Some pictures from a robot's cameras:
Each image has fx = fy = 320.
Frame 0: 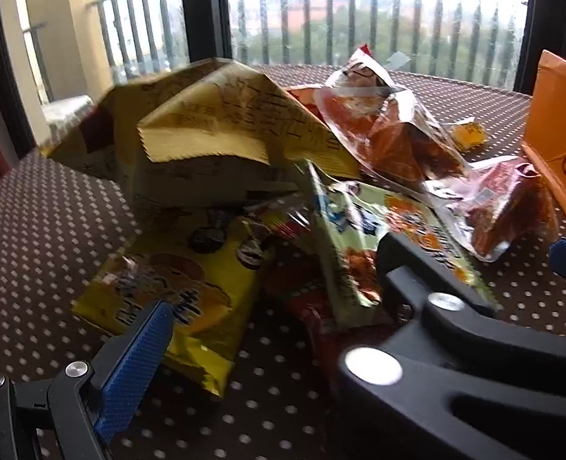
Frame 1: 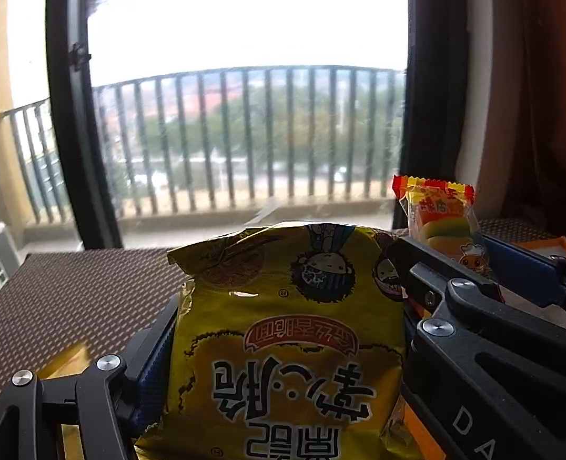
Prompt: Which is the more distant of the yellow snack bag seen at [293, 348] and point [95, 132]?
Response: point [95, 132]

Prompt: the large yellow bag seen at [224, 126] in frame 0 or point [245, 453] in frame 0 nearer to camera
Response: point [245, 453] in frame 0

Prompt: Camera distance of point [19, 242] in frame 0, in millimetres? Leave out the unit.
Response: 191

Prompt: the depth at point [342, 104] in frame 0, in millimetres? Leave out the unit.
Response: 217

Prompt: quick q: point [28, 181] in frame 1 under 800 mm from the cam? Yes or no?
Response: no

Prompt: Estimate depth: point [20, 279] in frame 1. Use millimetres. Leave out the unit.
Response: 437

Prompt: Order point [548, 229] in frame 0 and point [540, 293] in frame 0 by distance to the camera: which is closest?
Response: point [540, 293] in frame 0

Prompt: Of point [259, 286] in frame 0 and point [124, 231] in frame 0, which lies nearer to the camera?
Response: point [259, 286] in frame 0

